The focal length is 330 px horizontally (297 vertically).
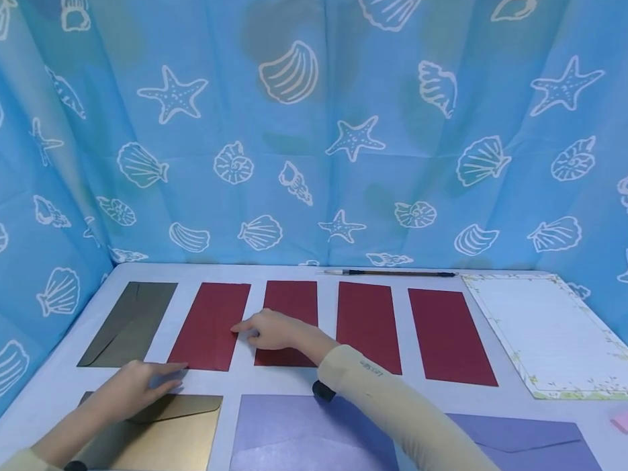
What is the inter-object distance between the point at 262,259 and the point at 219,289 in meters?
0.122

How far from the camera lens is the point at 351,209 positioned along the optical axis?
680 millimetres

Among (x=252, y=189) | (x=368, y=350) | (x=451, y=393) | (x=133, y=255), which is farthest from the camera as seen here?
(x=133, y=255)

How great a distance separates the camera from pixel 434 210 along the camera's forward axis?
2.197 ft

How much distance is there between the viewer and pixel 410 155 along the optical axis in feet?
1.957

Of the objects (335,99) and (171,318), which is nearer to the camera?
(335,99)

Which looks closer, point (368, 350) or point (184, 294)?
point (368, 350)

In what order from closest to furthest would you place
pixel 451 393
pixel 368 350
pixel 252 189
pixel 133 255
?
pixel 451 393 < pixel 368 350 < pixel 252 189 < pixel 133 255

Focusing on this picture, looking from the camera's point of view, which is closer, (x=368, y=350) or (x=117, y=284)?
(x=368, y=350)

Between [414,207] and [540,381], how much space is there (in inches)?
14.69

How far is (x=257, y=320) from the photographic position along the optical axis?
21.19 inches

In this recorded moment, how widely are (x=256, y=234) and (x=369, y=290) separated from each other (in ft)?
0.901

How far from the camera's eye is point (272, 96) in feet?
1.739

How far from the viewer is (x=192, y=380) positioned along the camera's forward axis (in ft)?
1.722

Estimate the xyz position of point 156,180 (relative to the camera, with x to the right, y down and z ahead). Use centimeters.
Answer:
(-29.5, -11.4, 60.8)

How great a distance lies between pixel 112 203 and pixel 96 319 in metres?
0.256

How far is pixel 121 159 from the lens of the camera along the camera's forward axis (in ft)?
1.910

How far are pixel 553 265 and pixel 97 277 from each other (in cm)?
99.0

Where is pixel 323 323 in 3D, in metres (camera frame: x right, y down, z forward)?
(0.018, 0.184, 0.629)

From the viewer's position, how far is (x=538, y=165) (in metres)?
0.635

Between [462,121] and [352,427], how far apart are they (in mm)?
547

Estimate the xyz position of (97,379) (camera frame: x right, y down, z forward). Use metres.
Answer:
(-0.360, 0.266, 0.529)

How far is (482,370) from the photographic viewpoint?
559mm
